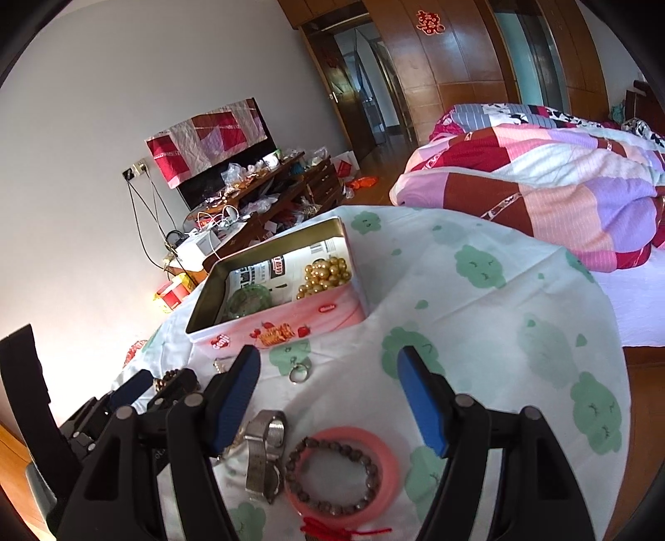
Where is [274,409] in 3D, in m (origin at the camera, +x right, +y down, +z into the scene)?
(-0.043, 0.107, 0.195)

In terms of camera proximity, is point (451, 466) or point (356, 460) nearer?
point (451, 466)

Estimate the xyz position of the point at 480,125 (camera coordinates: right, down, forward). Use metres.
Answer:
(0.683, -0.696, 0.799)

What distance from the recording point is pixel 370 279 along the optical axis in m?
0.28

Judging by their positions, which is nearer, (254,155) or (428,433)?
(428,433)

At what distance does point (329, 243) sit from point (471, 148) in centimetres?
58.3

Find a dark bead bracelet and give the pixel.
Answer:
(333,477)

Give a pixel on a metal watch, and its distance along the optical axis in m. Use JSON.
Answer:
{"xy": [264, 450], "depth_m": 0.148}

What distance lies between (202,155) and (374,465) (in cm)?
164.8

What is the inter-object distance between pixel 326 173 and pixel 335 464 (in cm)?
202.2

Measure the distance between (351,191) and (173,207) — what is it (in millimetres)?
1463

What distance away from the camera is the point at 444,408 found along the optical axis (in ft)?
0.23

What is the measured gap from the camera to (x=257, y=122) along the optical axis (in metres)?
1.59

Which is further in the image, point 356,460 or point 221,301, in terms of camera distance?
point 221,301

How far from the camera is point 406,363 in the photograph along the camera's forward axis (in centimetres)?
10.3

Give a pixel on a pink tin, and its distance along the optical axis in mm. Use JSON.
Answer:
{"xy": [291, 325], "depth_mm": 236}

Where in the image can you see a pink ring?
[387, 458]

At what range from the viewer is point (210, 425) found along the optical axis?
6.5 centimetres

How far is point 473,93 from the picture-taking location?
1737 mm

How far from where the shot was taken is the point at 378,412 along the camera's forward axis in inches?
6.46

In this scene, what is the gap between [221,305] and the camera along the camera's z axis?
1.116 feet

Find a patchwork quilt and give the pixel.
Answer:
(540, 179)
